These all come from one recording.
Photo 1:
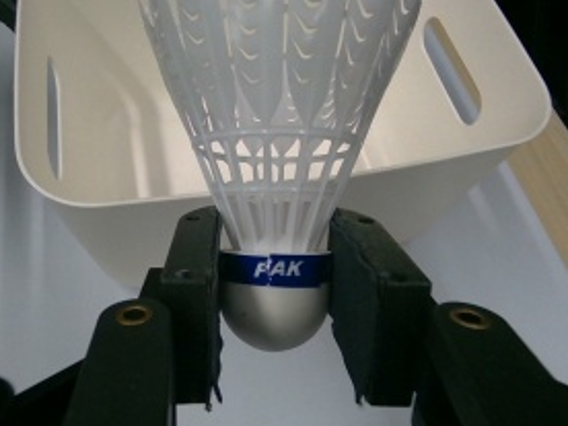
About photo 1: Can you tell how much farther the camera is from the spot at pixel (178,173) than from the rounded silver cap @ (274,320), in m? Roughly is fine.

Approx. 0.26 m

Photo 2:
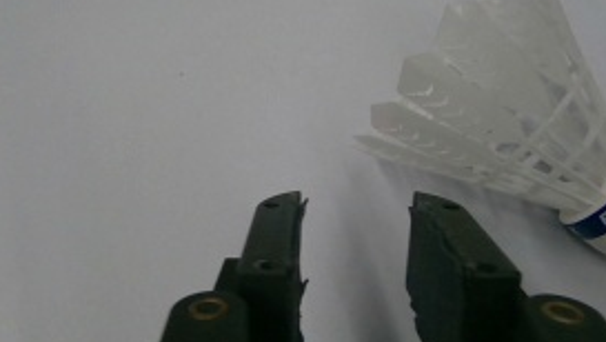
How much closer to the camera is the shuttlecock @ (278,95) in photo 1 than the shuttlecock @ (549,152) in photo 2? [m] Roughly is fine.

0.03 m

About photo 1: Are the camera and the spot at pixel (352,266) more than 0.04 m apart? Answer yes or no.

Yes

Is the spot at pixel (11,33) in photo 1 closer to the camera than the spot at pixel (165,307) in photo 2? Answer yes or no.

No

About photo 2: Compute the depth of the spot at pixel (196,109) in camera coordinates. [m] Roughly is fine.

Approx. 0.17 m

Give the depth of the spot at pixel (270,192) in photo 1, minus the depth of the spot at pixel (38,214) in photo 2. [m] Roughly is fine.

-0.07 m

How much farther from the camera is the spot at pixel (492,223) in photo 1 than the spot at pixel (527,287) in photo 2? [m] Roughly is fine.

0.26 m

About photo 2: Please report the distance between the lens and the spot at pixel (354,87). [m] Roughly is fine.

Approx. 0.16 m

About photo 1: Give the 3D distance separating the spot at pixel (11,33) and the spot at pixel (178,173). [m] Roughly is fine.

Approx. 0.22 m

